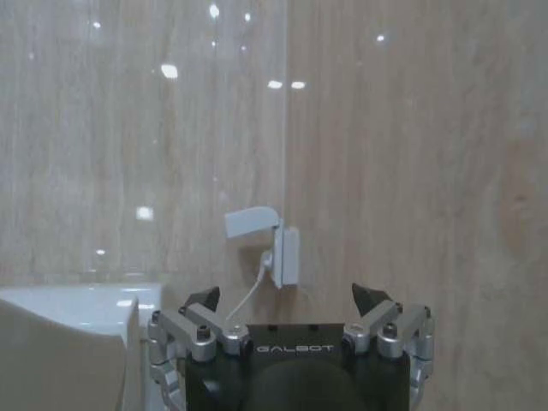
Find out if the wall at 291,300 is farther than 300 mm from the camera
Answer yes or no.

Yes.

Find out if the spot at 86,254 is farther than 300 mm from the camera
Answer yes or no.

Yes.

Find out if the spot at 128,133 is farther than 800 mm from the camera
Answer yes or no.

No.

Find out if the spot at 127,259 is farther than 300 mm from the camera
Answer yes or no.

Yes.

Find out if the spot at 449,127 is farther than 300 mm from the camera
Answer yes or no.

No.

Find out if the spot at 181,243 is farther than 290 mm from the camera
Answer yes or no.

Yes.

